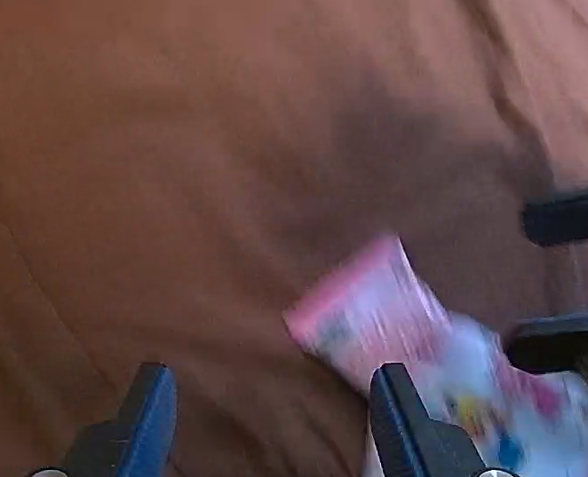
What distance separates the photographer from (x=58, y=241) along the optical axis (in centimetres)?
19.3

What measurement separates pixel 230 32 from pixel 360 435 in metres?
0.185

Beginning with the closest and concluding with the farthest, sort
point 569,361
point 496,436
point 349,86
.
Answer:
1. point 569,361
2. point 496,436
3. point 349,86

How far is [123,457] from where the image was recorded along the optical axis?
0.081 meters

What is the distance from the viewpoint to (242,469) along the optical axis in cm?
17.4

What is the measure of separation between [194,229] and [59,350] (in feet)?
0.224

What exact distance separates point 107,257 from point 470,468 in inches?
6.02

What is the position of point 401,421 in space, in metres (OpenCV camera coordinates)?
(0.020, 0.034, 0.096)

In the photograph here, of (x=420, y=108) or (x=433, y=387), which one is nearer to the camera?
(x=433, y=387)

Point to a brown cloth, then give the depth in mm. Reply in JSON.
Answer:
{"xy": [112, 168], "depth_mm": 208}

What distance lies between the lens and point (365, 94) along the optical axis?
0.241 metres

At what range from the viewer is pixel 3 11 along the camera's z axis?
0.742ft

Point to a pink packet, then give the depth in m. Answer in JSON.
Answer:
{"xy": [378, 308], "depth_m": 0.197}

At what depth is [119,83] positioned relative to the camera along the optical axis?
0.223 meters

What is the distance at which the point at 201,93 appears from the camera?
0.744ft

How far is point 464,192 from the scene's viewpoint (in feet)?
0.750

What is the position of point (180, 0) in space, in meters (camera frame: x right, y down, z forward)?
(-0.055, -0.117, 0.244)

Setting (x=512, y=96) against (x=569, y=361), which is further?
(x=512, y=96)
